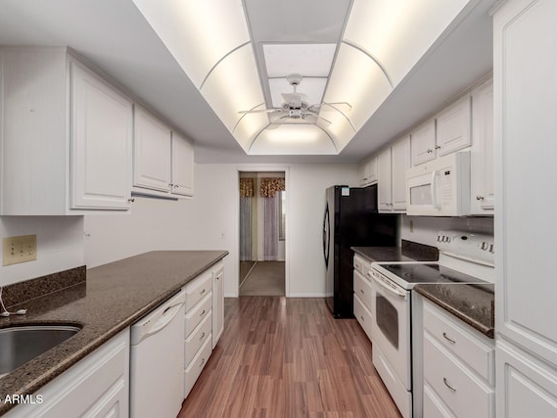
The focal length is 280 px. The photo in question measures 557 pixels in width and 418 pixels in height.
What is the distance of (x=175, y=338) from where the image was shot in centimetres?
174

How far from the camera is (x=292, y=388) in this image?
2133mm

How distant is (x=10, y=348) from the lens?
3.86 feet

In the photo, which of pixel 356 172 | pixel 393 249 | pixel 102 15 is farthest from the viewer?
pixel 356 172

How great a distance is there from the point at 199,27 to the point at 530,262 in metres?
1.94

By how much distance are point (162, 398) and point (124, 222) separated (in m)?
1.67

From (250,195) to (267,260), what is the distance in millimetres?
1877

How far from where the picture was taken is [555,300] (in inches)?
31.8

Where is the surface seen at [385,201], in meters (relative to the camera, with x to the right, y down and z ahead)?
(1.23, -0.09, 3.20)

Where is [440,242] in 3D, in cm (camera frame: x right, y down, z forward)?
(139, 29, 237)

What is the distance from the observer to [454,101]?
187 centimetres

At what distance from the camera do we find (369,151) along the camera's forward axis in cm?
355

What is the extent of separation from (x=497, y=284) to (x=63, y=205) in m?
1.92

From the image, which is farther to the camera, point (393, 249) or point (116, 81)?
point (393, 249)

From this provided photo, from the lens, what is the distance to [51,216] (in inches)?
65.9

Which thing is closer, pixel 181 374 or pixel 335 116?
pixel 181 374

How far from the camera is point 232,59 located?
216cm

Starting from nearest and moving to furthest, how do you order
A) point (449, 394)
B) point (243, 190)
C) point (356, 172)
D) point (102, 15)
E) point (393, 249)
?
point (102, 15) < point (449, 394) < point (393, 249) < point (356, 172) < point (243, 190)

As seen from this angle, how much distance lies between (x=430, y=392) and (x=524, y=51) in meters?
1.69

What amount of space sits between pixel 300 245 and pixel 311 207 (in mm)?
624

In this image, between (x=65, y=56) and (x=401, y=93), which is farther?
(x=401, y=93)

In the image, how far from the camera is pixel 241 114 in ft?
9.59

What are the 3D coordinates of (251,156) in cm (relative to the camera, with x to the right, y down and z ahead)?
(-37, -73, 390)
